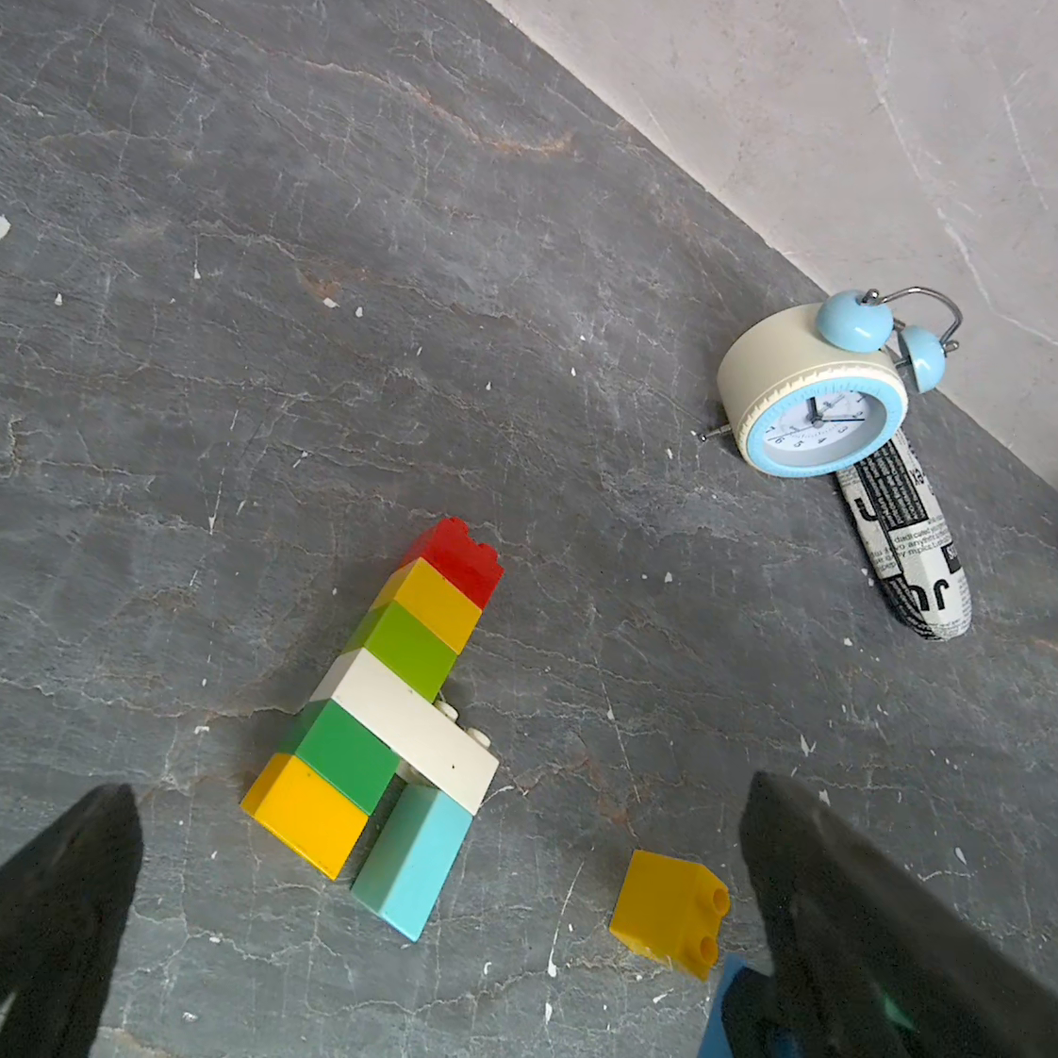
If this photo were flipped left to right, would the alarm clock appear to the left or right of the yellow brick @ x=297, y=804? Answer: Left.
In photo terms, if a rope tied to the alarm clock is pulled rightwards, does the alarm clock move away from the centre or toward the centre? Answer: Away from the centre.
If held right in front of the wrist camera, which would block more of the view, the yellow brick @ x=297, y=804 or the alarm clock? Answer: The alarm clock.
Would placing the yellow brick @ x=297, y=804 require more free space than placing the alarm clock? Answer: No.
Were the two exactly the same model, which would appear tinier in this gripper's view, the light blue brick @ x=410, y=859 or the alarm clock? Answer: The alarm clock.
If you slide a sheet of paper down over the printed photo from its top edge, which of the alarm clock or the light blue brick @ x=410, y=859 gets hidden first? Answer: The alarm clock.
